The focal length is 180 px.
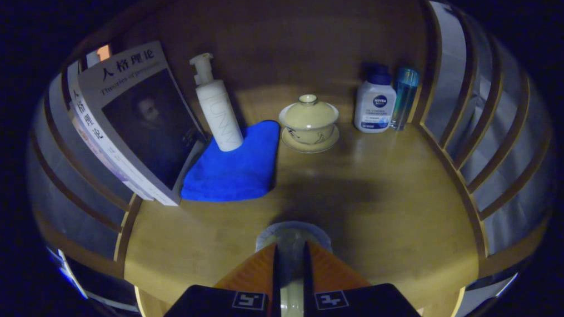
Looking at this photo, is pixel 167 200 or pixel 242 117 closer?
pixel 167 200

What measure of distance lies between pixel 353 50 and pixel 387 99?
92mm

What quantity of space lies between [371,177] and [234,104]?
0.795 ft

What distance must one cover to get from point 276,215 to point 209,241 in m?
0.088

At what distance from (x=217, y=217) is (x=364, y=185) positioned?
0.185 meters

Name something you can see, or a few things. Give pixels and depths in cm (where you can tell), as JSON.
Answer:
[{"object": "wooden back panel", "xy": [289, 38]}, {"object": "white pump bottle", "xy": [218, 110], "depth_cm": 23.3}, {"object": "blue cloth", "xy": [237, 166], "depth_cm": 23.4}, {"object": "saucer", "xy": [311, 147], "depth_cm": 24.6}, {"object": "slim clear blue bottle", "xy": [404, 98]}, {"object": "dark blue cap", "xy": [379, 75], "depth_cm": 18.7}]

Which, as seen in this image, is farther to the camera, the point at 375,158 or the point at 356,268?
the point at 375,158

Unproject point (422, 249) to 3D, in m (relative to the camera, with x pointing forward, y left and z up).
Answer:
(0.120, -0.149, -0.108)

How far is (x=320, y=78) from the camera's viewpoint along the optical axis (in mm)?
231

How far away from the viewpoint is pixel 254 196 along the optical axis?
21.1 cm

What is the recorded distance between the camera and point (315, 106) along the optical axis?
0.215 m

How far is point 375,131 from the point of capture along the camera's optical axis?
0.849ft

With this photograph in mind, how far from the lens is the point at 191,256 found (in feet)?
0.524

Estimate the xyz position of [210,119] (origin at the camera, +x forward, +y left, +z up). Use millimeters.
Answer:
(239, 104, 66)

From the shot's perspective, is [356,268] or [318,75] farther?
[318,75]

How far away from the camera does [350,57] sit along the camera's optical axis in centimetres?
19.7

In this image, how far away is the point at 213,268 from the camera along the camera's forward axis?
0.147 meters

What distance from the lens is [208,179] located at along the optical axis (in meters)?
0.226
